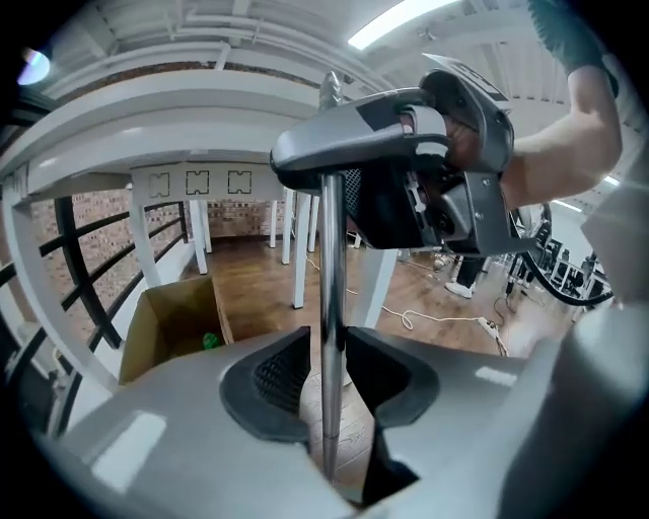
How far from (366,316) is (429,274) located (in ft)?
5.510

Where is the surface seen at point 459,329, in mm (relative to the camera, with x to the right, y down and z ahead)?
(904, 496, 762)

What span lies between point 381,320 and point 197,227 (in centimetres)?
140.5

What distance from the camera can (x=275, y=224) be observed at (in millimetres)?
1764

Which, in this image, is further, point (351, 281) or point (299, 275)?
point (351, 281)

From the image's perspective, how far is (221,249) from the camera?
1.500 m

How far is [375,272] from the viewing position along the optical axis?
1.056 feet

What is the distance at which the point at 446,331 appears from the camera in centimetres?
75.2

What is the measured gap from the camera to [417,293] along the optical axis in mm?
1168

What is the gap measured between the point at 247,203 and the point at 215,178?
149.2cm

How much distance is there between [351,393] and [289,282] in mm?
831

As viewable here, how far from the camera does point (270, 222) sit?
1907 mm

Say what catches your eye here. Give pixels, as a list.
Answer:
- broom [332, 253]

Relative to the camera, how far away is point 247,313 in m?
0.763

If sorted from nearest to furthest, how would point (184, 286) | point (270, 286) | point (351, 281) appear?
point (184, 286) → point (270, 286) → point (351, 281)

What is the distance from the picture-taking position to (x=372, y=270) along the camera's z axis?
0.328 m

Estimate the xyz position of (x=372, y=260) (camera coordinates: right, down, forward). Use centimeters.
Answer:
(10.5, 0.9, 32.6)

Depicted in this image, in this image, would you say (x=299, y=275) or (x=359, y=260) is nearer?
(x=299, y=275)
